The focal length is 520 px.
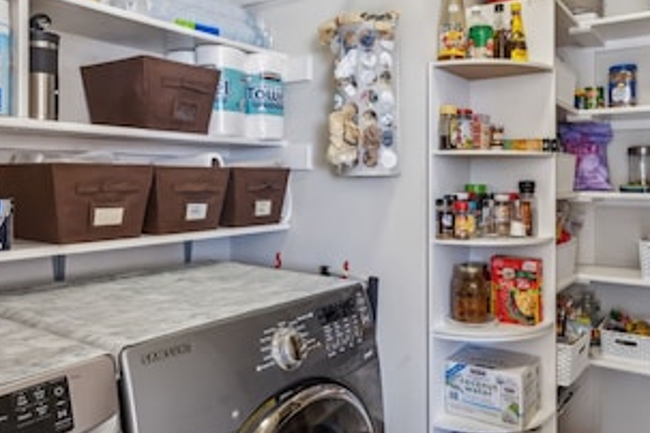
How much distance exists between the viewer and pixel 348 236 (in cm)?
178

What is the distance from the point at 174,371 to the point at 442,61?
114cm

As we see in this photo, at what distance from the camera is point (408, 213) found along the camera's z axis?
1.63 meters

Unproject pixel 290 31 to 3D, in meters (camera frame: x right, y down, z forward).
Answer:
(-0.11, -0.68, 1.90)

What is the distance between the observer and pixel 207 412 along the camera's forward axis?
0.93 m

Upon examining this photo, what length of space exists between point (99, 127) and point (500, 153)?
3.63 feet

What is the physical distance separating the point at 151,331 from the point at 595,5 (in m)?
1.95

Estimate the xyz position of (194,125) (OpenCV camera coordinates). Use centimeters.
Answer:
(-37, -28, 159)

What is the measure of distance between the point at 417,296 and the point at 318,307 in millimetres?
540

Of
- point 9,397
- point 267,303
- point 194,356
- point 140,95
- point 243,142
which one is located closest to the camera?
point 9,397

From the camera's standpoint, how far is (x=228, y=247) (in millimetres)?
2096

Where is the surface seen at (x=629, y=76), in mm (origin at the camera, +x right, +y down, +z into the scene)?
(1174, -543, 1856)

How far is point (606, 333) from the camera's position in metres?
1.94

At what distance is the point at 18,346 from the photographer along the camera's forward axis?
37.6 inches

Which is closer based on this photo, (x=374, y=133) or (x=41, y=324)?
(x=41, y=324)

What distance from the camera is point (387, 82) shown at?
5.19ft

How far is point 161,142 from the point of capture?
5.92 ft

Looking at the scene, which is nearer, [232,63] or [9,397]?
[9,397]

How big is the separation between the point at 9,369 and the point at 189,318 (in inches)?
11.8

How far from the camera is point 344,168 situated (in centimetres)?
169

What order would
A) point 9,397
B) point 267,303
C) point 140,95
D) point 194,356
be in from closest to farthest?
point 9,397 → point 194,356 → point 267,303 → point 140,95

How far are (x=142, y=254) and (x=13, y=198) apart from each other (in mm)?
517

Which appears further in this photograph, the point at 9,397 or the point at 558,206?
the point at 558,206
